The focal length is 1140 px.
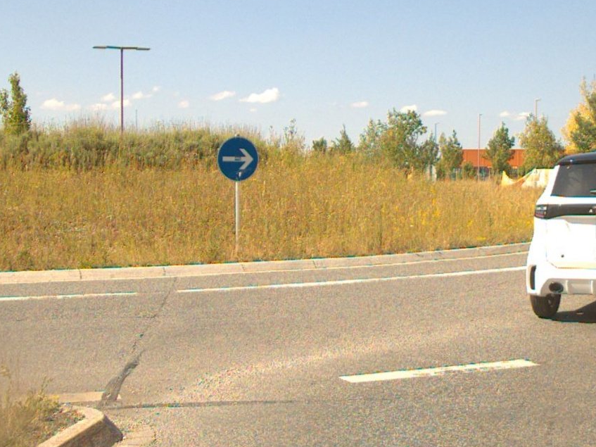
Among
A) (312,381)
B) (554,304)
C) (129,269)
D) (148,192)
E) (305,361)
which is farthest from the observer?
(148,192)

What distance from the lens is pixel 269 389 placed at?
290 inches

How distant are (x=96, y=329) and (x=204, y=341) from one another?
1206 millimetres

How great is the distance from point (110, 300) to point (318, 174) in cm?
1082

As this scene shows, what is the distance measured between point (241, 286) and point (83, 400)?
5670mm

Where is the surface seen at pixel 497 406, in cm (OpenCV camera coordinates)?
(120, 105, 686)

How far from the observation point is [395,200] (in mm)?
19908

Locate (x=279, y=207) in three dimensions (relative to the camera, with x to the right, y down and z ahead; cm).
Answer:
(-31, -25, 1871)

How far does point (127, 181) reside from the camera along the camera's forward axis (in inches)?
772

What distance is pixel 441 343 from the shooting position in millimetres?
9007

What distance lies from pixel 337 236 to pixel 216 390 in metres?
8.74

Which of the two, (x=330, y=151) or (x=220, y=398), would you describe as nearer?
(x=220, y=398)

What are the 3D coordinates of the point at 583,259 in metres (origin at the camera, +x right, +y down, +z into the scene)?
(2.43, 0.29, 9.61)

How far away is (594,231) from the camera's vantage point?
9602mm

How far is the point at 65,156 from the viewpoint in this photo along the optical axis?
64.9 feet

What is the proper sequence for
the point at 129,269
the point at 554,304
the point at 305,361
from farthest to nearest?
the point at 129,269 > the point at 554,304 > the point at 305,361

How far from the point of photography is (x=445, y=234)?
672 inches

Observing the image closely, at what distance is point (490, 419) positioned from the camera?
647cm

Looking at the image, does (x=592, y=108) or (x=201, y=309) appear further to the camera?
(x=592, y=108)

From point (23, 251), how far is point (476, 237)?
689 cm

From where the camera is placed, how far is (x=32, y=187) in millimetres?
18465

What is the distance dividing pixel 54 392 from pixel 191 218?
397 inches

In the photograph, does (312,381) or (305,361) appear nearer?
(312,381)
